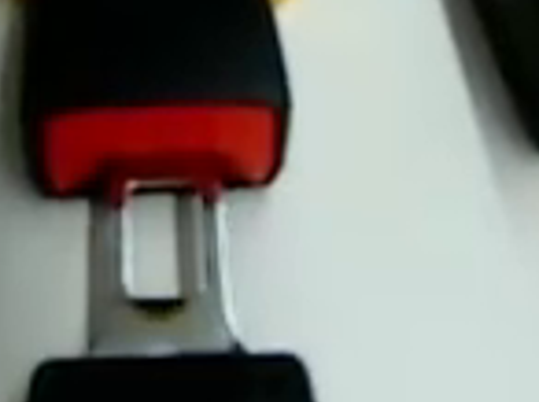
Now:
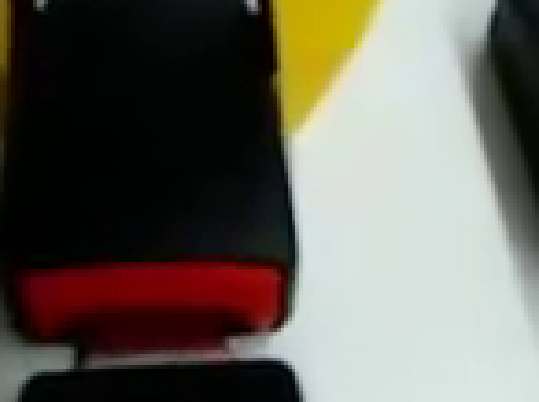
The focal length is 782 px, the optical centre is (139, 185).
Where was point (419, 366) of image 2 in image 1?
[391, 207]
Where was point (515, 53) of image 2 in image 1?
out of view
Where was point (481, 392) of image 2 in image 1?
[450, 233]
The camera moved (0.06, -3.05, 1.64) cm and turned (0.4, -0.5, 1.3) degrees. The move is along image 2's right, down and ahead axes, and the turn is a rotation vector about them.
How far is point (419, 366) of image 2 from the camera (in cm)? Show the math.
Match in image 1: (391, 207)
Lens distortion: too large to triangulate
Depth by eye ~ 14.1 cm
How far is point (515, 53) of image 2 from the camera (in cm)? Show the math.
Match in image 1: out of view, so can't triangulate
Depth by eye ~ 16.0 cm
